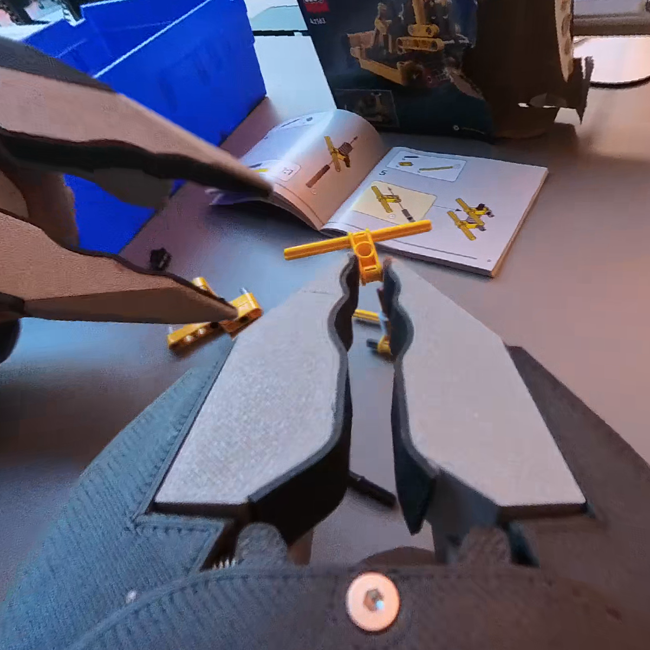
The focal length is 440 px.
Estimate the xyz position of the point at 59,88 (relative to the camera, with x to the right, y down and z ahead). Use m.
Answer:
(-0.093, -0.085, 0.163)

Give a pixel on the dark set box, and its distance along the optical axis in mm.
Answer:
(414,35), 272 mm

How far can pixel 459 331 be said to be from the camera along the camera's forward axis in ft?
0.32

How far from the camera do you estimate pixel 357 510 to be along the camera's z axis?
17.8 centimetres

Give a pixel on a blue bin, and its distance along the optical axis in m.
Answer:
(177, 75), 0.355 m

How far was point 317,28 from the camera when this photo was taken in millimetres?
308

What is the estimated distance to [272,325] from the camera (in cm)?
10.3

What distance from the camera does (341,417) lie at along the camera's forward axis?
7.9 centimetres

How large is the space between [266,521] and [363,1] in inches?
12.48

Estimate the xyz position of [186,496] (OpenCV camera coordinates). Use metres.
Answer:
(-0.020, 0.025, 0.069)

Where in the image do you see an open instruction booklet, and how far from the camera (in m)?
[414, 199], 0.284 m

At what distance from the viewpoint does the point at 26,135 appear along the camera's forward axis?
0.16m

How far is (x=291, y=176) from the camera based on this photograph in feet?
0.96

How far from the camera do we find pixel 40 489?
233mm

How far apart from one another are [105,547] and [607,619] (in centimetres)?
6.3

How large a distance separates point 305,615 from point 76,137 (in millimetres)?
169
